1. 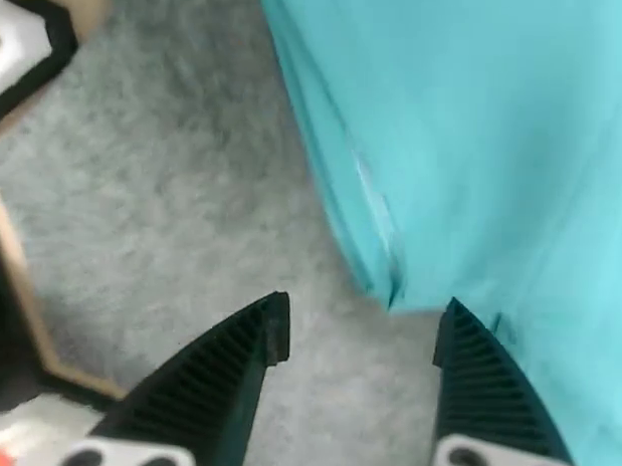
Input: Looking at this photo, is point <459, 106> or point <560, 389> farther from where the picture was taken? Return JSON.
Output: {"result": "point <560, 389>"}
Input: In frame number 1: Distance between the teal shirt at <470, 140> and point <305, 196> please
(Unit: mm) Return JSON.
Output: {"result_mm": 57}
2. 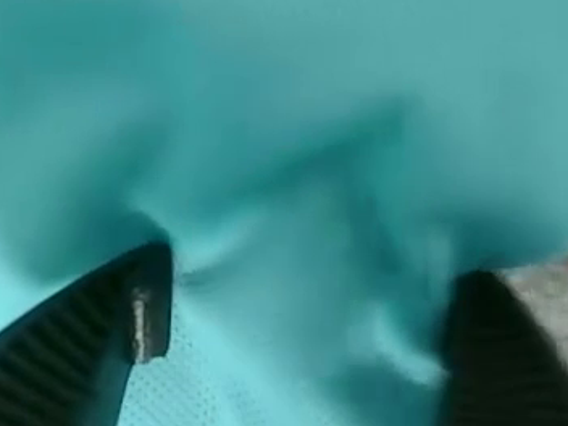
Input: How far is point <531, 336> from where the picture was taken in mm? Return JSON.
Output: {"result_mm": 106}
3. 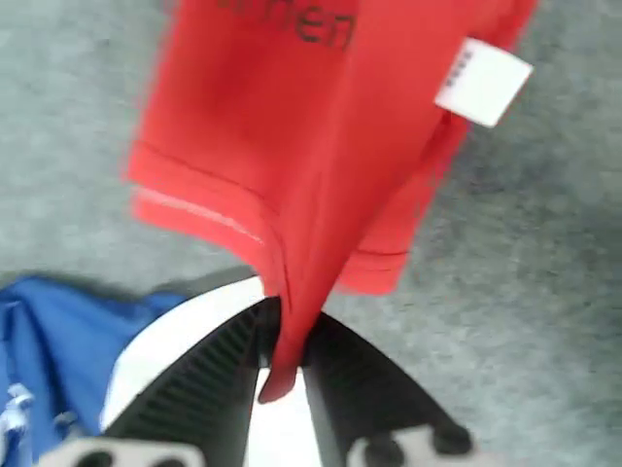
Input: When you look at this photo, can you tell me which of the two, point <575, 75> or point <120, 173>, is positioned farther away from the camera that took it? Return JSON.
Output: {"result": "point <120, 173>"}
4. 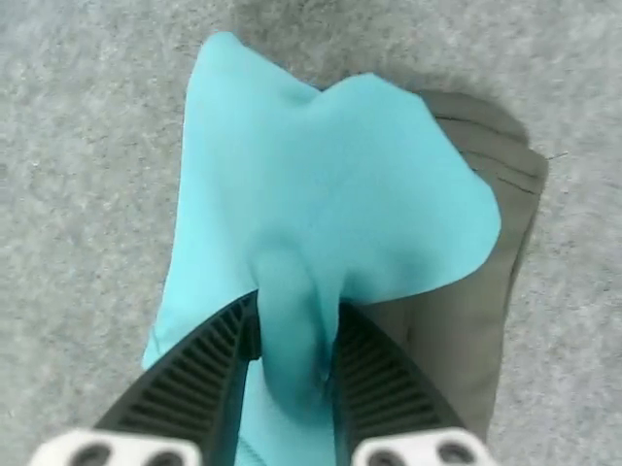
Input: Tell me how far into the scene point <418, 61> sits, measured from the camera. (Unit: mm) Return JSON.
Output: {"result_mm": 229}
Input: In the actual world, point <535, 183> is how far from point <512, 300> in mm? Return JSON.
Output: {"result_mm": 60}
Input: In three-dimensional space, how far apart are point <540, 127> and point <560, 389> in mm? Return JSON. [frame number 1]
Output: {"result_mm": 113}
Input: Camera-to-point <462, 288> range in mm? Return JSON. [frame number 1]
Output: {"result_mm": 170}
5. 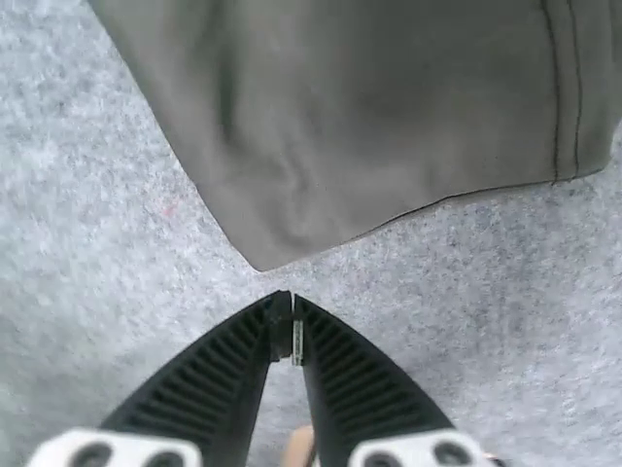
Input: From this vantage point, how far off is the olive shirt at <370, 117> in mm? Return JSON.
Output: {"result_mm": 186}
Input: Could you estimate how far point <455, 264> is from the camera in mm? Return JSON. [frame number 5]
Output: {"result_mm": 216}
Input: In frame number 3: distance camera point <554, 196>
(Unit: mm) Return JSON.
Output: {"result_mm": 177}
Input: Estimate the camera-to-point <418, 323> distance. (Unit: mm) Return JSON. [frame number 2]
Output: {"result_mm": 121}
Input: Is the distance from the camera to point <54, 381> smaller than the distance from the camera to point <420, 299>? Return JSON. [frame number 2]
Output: {"result": true}
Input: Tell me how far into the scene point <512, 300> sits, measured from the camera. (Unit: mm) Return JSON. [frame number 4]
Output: {"result_mm": 225}
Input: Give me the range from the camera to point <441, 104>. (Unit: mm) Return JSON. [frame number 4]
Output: {"result_mm": 222}
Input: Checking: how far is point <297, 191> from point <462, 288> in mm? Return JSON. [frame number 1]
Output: {"result_mm": 72}
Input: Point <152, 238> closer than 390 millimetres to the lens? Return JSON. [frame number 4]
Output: {"result": true}
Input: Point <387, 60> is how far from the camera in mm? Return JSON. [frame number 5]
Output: {"result_mm": 176}
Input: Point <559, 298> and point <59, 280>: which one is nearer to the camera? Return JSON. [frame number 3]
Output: {"result": "point <559, 298>"}
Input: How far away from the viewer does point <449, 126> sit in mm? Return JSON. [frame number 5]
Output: {"result_mm": 186}
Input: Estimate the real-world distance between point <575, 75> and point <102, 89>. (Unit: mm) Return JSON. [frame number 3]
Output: {"result_mm": 197}
